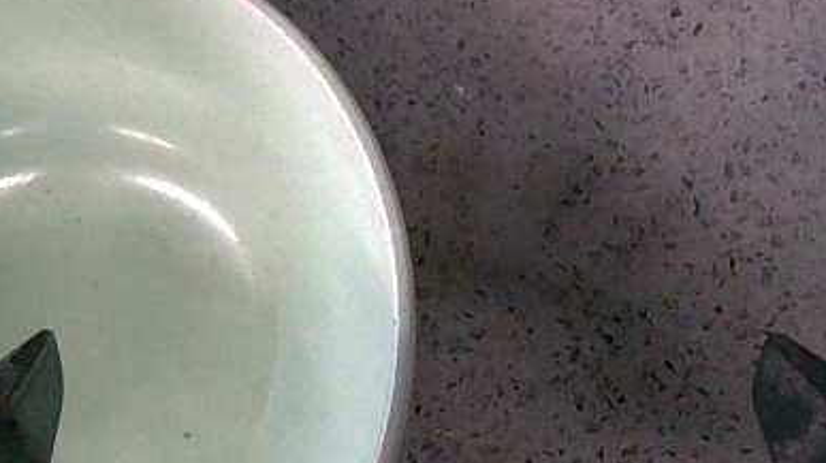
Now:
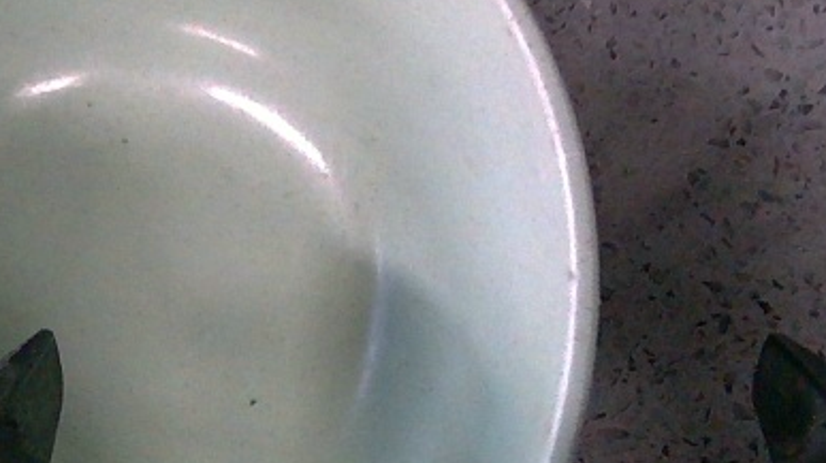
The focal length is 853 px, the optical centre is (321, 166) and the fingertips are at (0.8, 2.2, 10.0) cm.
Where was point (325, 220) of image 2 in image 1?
[242, 281]
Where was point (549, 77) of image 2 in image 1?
[379, 165]
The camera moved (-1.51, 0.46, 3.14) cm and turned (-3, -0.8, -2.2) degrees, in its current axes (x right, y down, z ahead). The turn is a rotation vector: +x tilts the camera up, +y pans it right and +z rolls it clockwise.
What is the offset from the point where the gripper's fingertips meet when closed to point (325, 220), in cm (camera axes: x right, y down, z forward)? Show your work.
Match in image 1: (242, 281)
Lens distortion: small
Without the rotation = (242, 281) rotated by (3, 0.8, 2.2) degrees = (251, 233)
Parallax in x = 251 - 325 = -74 px
Pixels from centre = 251 - 321 = -70 px
Depth = (focal length · move right - pixels from centre · move ahead) / parallax = (853 · (-1.51) - (-70) · 3.14) / (-74) = (-1288.03 - (-219.8)) / (-74) = -1068.23 / (-74) = 14.4 cm
Right of the camera = (x - centre x) · depth / focal length = (325 - 321) · 14.4 / 853 = 0.1 cm
Down from the camera = (y - centre y) · depth / focal length = (220 - 166) · 14.4 / 853 = 0.9 cm
From the fingertips = (right, down, depth) - fingertips = (0.1, 0.9, 14.4) - (0.8, 2.2, 10.0) = (-0.7, -1.3, 4.4) cm
Would closing now pinch that exact spot? no
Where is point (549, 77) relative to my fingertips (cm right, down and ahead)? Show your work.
Match in image 1: (379, 165)
Lens distortion: small
Without the rotation = (379, 165) rotated by (3, 0.8, 2.2) degrees = (392, 123)
Parallax in x = 392 - 549 = -157 px
Pixels from centre = 392 - 321 = 71 px
Depth = (focal length · move right - pixels from centre · move ahead) / parallax = (853 · (-1.51) - 71 · 3.14) / (-157) = (-1288.03 - 222.94) / (-157) = -1510.97 / (-157) = 9.6 cm
Right of the camera = (x - centre x) · depth / focal length = (549 - 321) · 9.6 / 853 = 2.6 cm
Down from the camera = (y - centre y) · depth / focal length = (77 - 166) · 9.6 / 853 = -1.0 cm
From the fingertips = (right, down, depth) - fingertips = (2.6, -1.0, 9.6) - (0.8, 2.2, 10.0) = (1.8, -3.2, -0.4) cm
Would closing now pinch that exact spot? no
